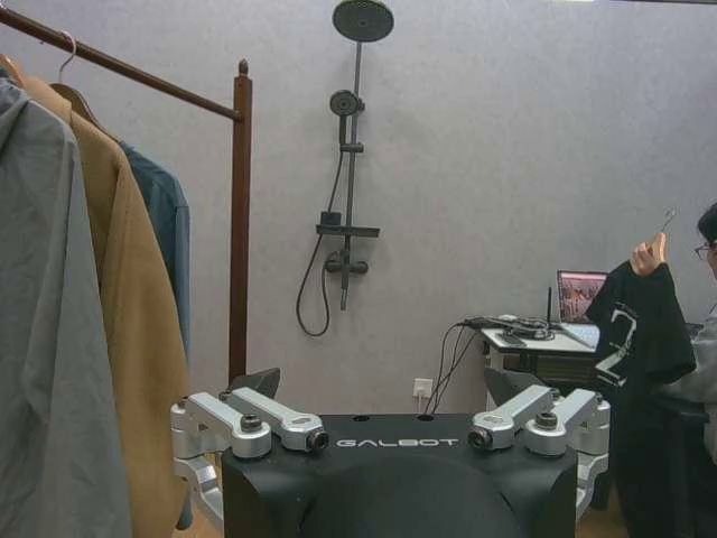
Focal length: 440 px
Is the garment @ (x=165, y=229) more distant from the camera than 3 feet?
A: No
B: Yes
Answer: A
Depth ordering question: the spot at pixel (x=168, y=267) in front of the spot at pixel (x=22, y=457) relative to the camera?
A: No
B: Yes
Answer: A
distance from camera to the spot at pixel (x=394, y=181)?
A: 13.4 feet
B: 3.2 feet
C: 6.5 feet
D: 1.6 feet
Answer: C
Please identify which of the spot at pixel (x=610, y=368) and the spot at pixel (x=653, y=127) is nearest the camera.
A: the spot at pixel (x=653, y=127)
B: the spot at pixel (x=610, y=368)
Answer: B
